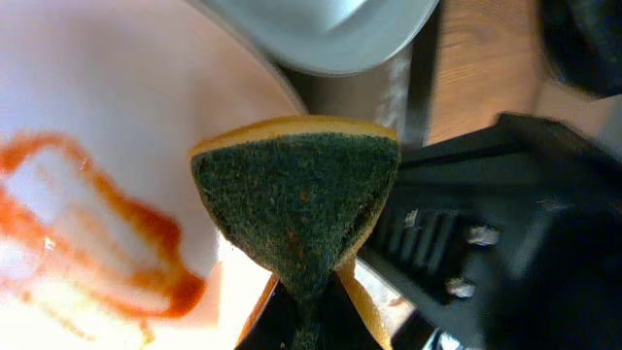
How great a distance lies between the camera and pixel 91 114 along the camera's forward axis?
86 mm

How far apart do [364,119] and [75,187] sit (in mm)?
142

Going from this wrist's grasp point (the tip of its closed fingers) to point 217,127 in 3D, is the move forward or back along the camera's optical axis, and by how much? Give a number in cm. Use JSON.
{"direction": "forward", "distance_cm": 2.0}

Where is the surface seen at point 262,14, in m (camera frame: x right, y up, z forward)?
(-0.018, 0.060, 0.116)

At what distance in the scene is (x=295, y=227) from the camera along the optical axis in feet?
0.253

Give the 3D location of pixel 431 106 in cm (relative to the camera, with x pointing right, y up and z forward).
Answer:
(9.2, 5.4, 24.4)

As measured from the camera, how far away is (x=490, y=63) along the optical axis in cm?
31.9

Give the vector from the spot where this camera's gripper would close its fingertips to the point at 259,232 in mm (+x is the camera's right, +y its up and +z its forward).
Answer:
(-12, 20, -18)

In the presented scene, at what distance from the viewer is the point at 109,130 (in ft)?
0.297

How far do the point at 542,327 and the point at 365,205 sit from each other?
0.219 ft

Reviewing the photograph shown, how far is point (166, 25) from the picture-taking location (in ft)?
0.309

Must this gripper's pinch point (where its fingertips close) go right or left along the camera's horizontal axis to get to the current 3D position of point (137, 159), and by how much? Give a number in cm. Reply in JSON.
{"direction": "left", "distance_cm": 5.4}

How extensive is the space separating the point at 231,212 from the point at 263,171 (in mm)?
13

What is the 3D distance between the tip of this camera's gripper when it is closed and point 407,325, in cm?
30.5

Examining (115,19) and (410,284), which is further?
(410,284)

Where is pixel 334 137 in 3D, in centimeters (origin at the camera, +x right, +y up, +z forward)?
(0.6, 0.9, 7.8)

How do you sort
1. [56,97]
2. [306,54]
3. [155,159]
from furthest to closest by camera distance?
[306,54] > [155,159] > [56,97]

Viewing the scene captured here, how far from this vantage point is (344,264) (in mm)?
83

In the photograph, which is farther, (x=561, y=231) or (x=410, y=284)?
(x=410, y=284)

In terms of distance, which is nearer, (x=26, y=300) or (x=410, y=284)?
(x=26, y=300)

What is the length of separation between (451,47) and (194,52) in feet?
0.693

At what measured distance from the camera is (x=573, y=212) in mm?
80

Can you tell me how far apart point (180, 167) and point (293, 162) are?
2.06 inches

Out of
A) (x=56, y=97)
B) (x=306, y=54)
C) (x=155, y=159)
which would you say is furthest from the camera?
(x=306, y=54)

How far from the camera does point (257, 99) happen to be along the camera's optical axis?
0.410ft

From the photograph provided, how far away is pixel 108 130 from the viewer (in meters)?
0.090
